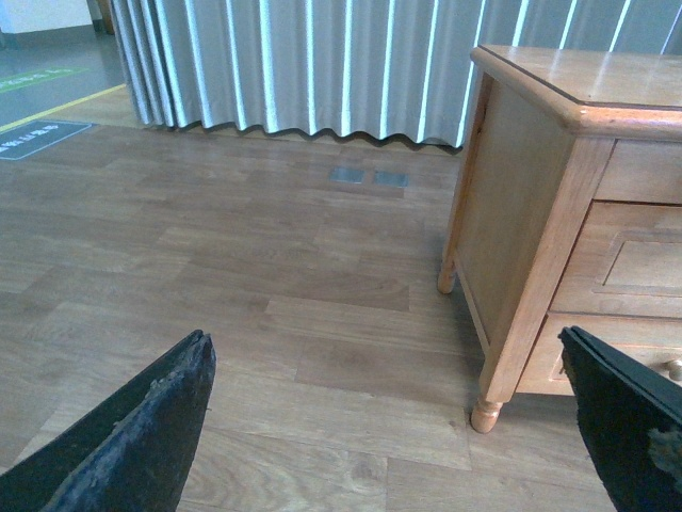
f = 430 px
### In this wrist-cam shot, is the drawer @ (x=643, y=173) right of the fingers?
[1] No
[2] Yes
2

### What depth would a depth sensor at the camera report for the drawer @ (x=643, y=173)?
[1] 400 mm
[2] 201 mm
1

